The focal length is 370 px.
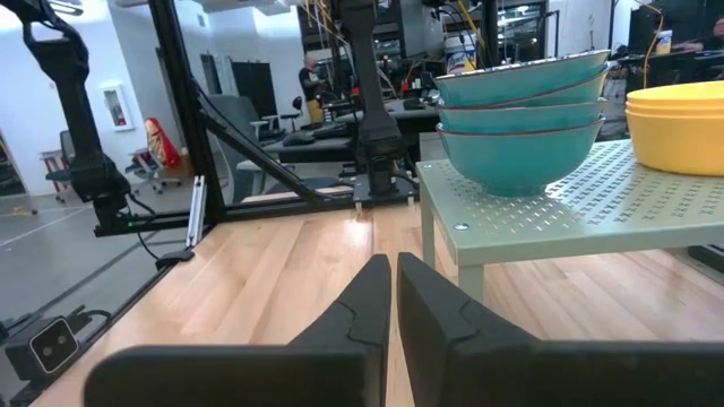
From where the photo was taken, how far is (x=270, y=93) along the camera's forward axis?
5971 millimetres

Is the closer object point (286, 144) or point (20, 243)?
point (286, 144)

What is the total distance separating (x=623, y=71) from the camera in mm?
4053

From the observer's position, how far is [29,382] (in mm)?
371

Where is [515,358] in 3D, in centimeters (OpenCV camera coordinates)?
(1.8, 1.8, 4.2)

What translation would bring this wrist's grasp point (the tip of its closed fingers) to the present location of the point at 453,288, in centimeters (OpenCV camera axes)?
(1.0, 0.0, -2.9)

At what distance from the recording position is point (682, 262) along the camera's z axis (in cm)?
43.4

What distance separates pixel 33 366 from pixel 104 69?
5.39 meters

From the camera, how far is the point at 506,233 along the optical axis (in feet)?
0.73

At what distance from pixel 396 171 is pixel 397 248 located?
28.6 centimetres

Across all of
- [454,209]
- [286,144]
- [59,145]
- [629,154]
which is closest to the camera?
[454,209]

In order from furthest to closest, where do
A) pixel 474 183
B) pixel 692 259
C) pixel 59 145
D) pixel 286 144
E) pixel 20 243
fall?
pixel 59 145 > pixel 20 243 > pixel 286 144 > pixel 692 259 > pixel 474 183

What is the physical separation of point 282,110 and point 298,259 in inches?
226.83

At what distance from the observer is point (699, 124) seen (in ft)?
0.83

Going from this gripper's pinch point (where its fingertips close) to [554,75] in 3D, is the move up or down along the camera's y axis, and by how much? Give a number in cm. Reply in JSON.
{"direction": "up", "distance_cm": 9.7}

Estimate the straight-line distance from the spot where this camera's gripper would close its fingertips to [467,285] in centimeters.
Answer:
12.7

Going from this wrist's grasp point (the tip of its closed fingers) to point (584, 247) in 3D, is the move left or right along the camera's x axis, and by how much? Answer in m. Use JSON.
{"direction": "right", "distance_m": 0.118}

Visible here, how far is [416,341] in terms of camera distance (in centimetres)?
8.0

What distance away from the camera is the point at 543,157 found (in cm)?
23.8

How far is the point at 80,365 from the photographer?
1.295ft

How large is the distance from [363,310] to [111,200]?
890 mm

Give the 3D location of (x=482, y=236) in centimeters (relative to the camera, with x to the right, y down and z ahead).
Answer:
(7.4, 1.9, 22.1)

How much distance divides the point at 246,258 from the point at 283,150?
701mm

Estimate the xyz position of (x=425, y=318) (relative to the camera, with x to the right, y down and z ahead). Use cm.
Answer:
(1.3, 2.2, 7.3)

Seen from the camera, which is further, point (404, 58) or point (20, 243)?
point (20, 243)

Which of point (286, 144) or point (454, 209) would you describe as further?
point (286, 144)

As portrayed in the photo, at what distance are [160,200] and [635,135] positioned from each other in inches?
190.39
